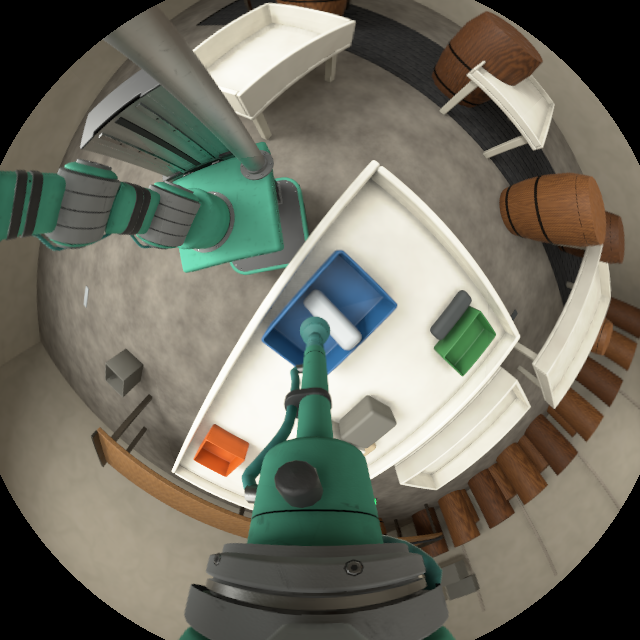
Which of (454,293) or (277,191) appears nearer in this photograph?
(454,293)

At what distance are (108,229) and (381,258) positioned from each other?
72.4 centimetres

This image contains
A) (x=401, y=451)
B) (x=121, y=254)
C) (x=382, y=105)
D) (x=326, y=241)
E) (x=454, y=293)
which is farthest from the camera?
(x=121, y=254)

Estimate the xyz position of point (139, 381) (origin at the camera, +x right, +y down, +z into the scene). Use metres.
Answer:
(-2.045, 0.697, 1.750)

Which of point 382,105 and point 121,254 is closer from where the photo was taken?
point 382,105

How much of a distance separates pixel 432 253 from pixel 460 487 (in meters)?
4.992

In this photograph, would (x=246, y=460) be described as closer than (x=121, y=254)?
Yes

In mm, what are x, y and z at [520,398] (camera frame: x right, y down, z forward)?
(1808, 708, 1233)

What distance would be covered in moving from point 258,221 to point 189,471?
1730 millimetres

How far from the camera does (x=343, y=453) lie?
6.4 centimetres

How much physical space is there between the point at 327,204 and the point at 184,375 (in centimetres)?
194.5

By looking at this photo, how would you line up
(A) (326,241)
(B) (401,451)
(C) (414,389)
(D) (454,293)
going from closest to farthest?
(A) (326,241) → (D) (454,293) → (C) (414,389) → (B) (401,451)

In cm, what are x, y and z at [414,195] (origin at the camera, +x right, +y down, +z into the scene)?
(28.8, -38.0, 53.4)

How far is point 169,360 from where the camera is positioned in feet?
5.536

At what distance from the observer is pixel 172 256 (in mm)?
1386

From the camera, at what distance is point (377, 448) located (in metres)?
0.994

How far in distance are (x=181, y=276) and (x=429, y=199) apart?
2012 millimetres

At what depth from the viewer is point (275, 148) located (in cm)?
115.9

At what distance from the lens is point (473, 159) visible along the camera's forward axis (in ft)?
3.704

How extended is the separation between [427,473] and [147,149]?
2.819 metres

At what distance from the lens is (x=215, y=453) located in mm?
1007

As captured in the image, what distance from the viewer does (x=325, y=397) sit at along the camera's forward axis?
0.114 metres

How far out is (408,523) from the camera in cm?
337.8
